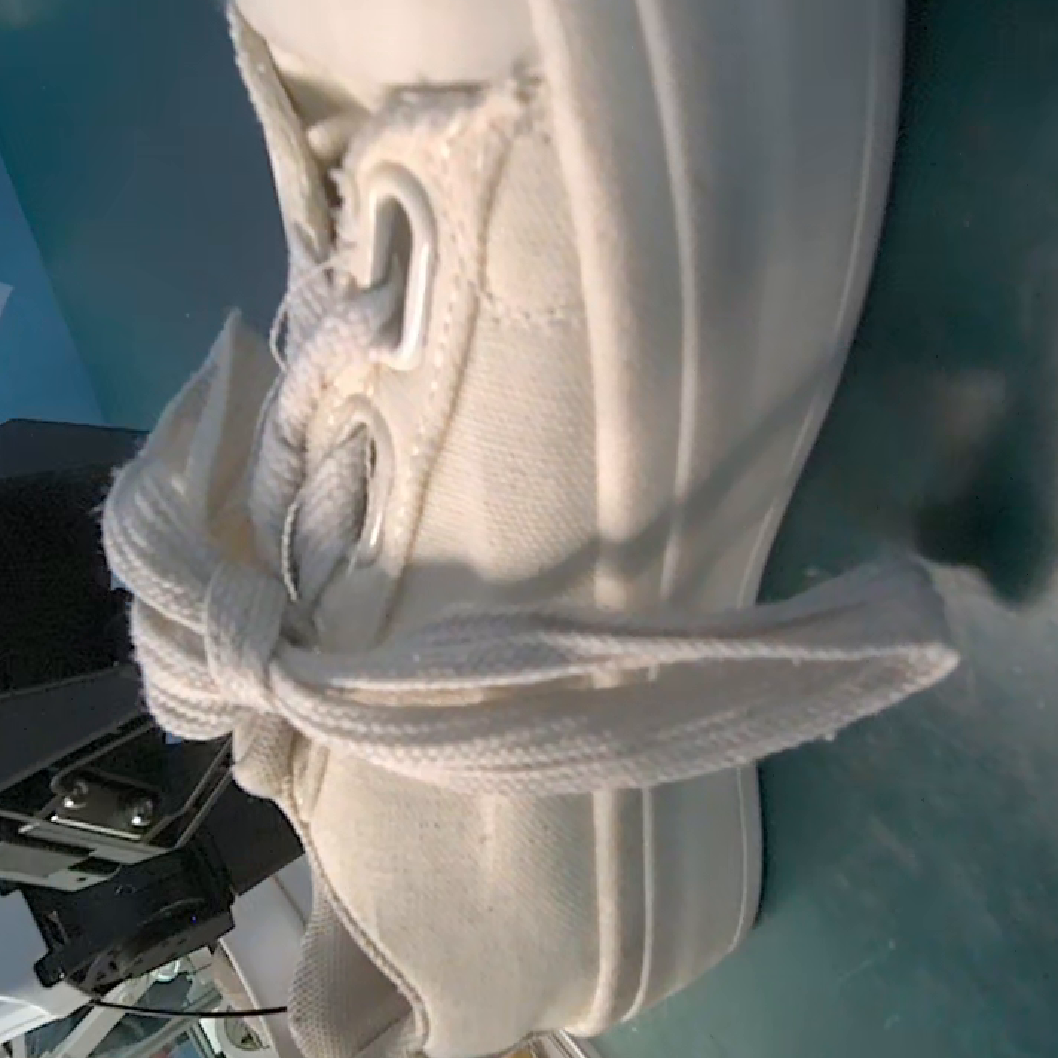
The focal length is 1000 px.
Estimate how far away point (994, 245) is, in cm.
11.3
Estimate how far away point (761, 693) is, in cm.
12.5
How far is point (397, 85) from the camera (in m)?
0.106
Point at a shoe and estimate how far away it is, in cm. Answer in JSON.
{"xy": [443, 516], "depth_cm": 12.9}
